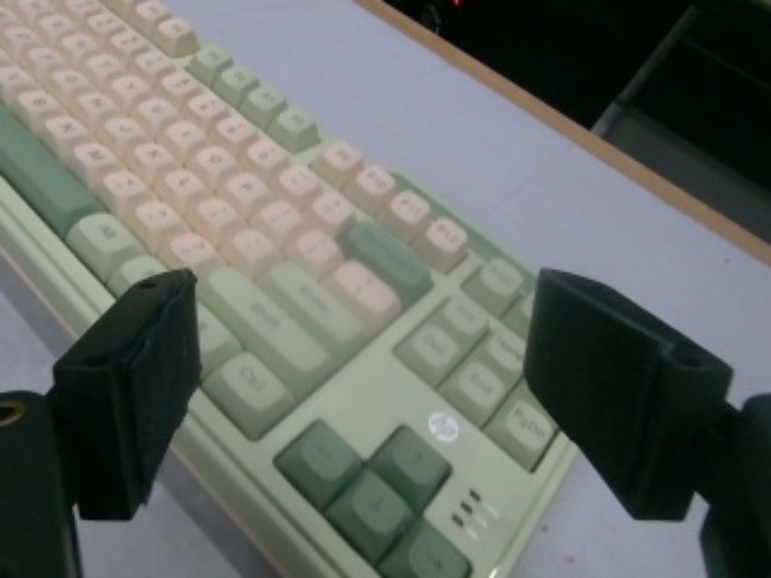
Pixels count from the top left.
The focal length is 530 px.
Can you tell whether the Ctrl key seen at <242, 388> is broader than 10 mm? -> yes
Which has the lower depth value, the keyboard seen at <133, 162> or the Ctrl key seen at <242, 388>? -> the Ctrl key
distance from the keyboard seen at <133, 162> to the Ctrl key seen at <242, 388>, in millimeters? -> about 105 mm
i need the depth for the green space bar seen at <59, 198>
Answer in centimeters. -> about 17.6 cm
